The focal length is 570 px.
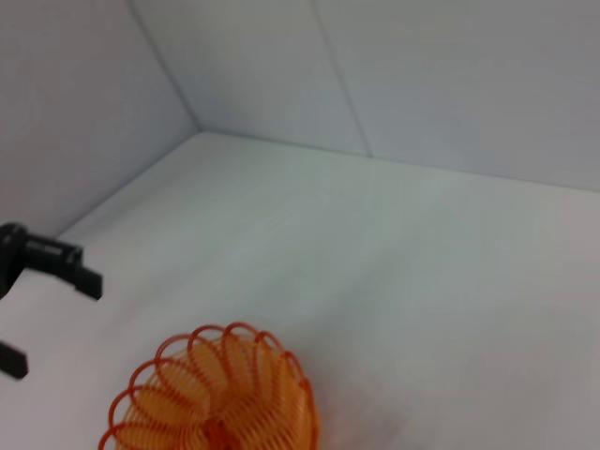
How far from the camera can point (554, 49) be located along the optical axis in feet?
1.18

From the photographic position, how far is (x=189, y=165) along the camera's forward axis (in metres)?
0.80

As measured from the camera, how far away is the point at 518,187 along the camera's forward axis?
0.45 metres

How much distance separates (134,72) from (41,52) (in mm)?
124

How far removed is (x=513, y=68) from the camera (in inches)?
15.43

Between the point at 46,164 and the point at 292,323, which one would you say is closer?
the point at 292,323

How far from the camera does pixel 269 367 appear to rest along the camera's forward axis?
0.36 meters

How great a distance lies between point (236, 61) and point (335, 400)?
0.44 meters

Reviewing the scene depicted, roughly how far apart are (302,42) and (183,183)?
0.29m

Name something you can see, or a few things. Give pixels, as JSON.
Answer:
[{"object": "basket", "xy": [201, 338]}]

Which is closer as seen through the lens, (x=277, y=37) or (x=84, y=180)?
(x=277, y=37)

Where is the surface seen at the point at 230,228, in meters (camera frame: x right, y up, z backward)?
(-0.081, -0.002, -0.606)

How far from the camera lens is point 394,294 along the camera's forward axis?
1.369 feet

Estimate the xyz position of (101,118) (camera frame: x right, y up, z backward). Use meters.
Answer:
(-0.285, 0.150, -0.797)

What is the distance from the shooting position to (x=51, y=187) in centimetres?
77.4

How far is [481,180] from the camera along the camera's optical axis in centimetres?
48.0

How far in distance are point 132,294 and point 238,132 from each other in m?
0.30

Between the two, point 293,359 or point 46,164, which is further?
point 46,164
